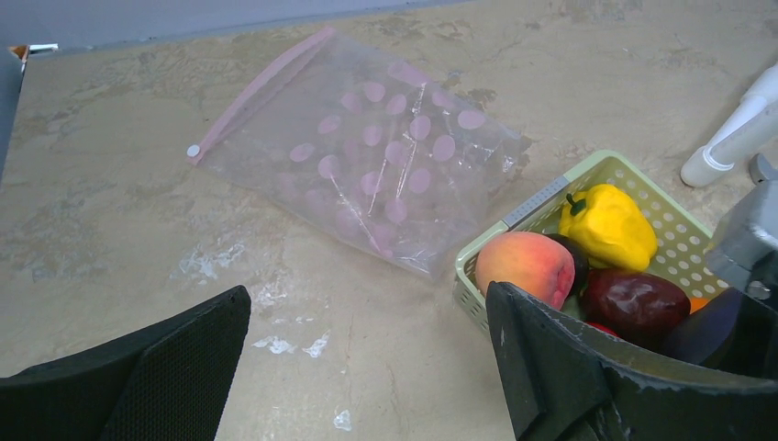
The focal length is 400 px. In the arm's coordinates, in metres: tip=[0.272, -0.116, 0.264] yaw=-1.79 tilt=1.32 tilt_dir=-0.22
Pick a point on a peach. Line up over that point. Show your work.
Peach: at (525, 259)
Spot straight below the gripper: (380, 373)
Offset right in the image ≈ 0.108 m
Offset up in the image ≈ 0.066 m
Image right, in the arm's axes = (cos(yaw), sin(yaw)) = (cos(-1.79), sin(-1.79)) = (-0.217, -0.976)
Image up, in the arm's axes = (-sin(yaw), cos(yaw)) = (0.976, -0.217)
Move = offset right * image right + offset up * image up = 0.108 * (-0.217, -0.976) + 0.066 * (0.976, -0.217) = (0.041, -0.120) m
Target = tip + move = (0.272, -0.116) + (0.041, -0.120) = (0.313, -0.236) m
Length of the move = sqrt(0.041^2 + (-0.120)^2) = 0.127 m
Lined up before the move (within 0.02 m)? 0.127 >= 0.02, so no
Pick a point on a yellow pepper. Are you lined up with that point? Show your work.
Yellow pepper: at (604, 222)
Spot straight below the gripper: (380, 373)
Offset right in the image ≈ 0.208 m
Offset up in the image ≈ 0.125 m
Image right, in the arm's axes = (cos(yaw), sin(yaw)) = (cos(-1.79), sin(-1.79)) = (-0.217, -0.976)
Image up, in the arm's axes = (-sin(yaw), cos(yaw)) = (0.976, -0.217)
Move = offset right * image right + offset up * image up = 0.208 * (-0.217, -0.976) + 0.125 * (0.976, -0.217) = (0.077, -0.230) m
Target = tip + move = (0.272, -0.116) + (0.077, -0.230) = (0.349, -0.346) m
Length of the move = sqrt(0.077^2 + (-0.230)^2) = 0.243 m
Lined up (within 0.02 m)? 0.243 >= 0.02, so no
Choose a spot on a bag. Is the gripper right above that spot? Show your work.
Bag: at (341, 135)
Spot straight below the gripper: (380, 373)
Offset right in the image ≈ -0.047 m
Offset up in the image ≈ 0.243 m
Image right, in the arm's axes = (cos(yaw), sin(yaw)) = (cos(-1.79), sin(-1.79)) = (-0.217, -0.976)
Image up, in the arm's axes = (-sin(yaw), cos(yaw)) = (0.976, -0.217)
Move = offset right * image right + offset up * image up = -0.047 * (-0.217, -0.976) + 0.243 * (0.976, -0.217) = (0.247, -0.007) m
Target = tip + move = (0.272, -0.116) + (0.247, -0.007) = (0.519, -0.123) m
Length of the move = sqrt(0.247^2 + (-0.007)^2) = 0.247 m
Lined up (within 0.02 m)? 0.247 >= 0.02, so no
